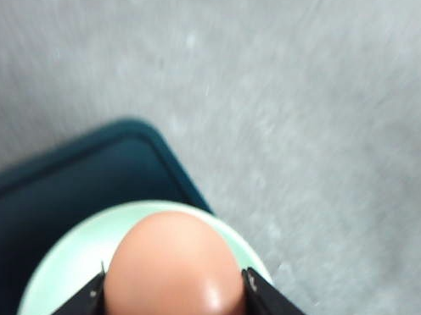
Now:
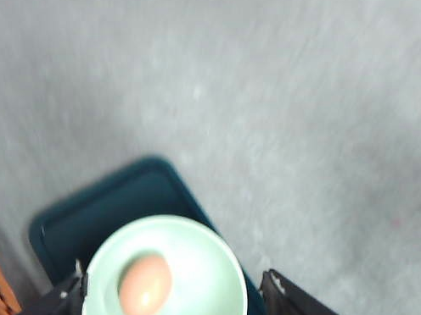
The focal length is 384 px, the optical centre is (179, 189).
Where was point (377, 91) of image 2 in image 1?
[405, 60]
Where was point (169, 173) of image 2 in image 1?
[155, 143]
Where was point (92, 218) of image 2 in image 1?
[39, 204]
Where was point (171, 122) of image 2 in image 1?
[157, 76]
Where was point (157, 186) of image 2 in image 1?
[137, 162]
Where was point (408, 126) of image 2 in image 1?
out of view
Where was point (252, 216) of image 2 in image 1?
[266, 207]
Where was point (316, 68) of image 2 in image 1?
[336, 25]
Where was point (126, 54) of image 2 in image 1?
out of view
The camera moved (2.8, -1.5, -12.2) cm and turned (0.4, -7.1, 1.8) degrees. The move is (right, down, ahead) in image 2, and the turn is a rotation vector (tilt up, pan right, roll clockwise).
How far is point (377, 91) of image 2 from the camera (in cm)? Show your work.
In image 1: (405, 60)
Lens distortion: small
Without the rotation = (405, 60) rotated by (-0.4, 7.1, -1.8) degrees = (469, 44)
Shift in x = 469 − 377 = 92 px
Pixels from centre = 469 − 179 = 290 px
Depth = (focal length × move right − pixels from centre × move ahead) / shift = (384 × 2.8 − 290 × (-12.2)) / 92 = (1075.2 − (-3538)) / 92 = 4613.2 / 92 = 50.1 cm
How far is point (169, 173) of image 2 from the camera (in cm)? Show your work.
In image 1: (155, 143)
Lens distortion: small
Without the rotation = (155, 143) rotated by (-0.4, 7.1, -1.8) degrees = (201, 146)
Shift in x = 201 − 169 = 32 px
Pixels from centre = 201 − 179 = 22 px
Depth = (focal length × move right − pixels from centre × move ahead) / shift = (384 × 2.8 − 22 × (-12.2)) / 32 = (1075.2 − (-268.4)) / 32 = 1343.6 / 32 = 42.0 cm
